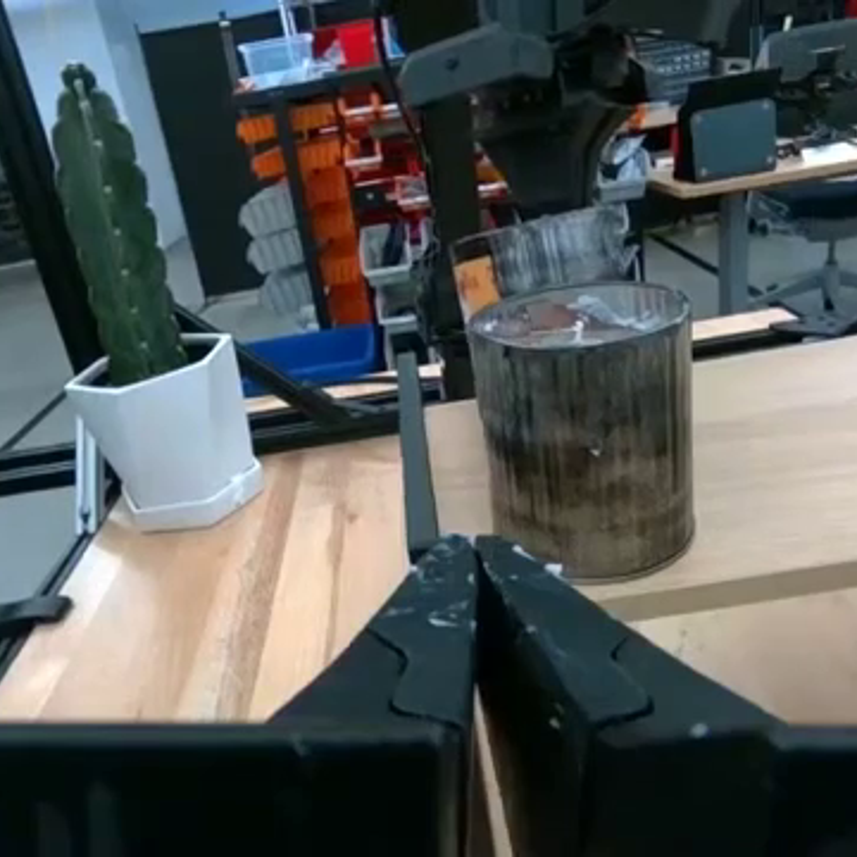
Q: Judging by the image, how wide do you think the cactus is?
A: Roughly 2.4 inches.
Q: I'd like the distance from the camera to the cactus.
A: Roughly 23.1 inches.
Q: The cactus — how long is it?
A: Roughly 9.5 inches.
